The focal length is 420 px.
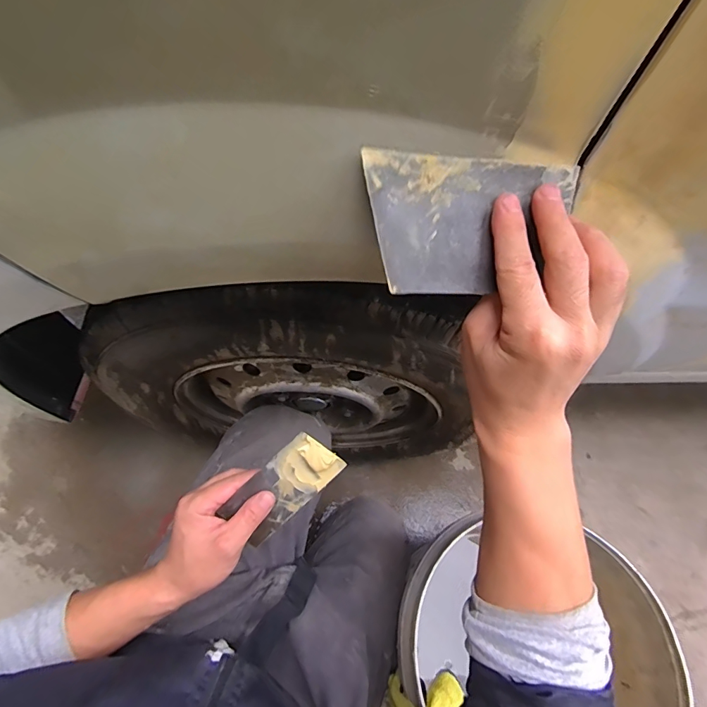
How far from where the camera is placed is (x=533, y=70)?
18.8 centimetres

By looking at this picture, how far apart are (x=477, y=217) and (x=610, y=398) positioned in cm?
103.2

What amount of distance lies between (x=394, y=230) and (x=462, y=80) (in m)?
0.073

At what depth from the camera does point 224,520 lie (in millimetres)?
377

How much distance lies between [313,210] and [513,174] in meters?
0.113

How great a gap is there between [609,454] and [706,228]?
78.6 centimetres

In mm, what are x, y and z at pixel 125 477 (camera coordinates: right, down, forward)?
(-457, 248, 843)

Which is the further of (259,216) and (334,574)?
(334,574)

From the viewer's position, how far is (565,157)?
9.14 inches

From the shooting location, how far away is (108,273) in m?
0.272

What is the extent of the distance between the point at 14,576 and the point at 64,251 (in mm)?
816

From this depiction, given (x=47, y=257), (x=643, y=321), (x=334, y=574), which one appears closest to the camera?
(x=47, y=257)

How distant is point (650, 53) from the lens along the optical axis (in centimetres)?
18.3

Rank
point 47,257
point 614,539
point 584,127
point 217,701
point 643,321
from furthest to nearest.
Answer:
point 614,539 > point 643,321 > point 217,701 > point 47,257 > point 584,127

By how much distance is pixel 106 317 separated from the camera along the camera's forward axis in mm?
421

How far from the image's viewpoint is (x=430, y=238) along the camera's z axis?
0.757ft

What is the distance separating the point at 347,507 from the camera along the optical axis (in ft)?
2.460

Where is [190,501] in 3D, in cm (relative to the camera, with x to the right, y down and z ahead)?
(-14.3, 12.9, 36.9)

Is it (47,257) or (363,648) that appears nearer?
(47,257)

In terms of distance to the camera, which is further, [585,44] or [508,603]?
[508,603]

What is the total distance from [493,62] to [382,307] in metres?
0.215

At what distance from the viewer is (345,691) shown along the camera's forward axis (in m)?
0.470

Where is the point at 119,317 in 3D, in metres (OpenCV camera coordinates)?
(-0.231, -0.036, 0.415)
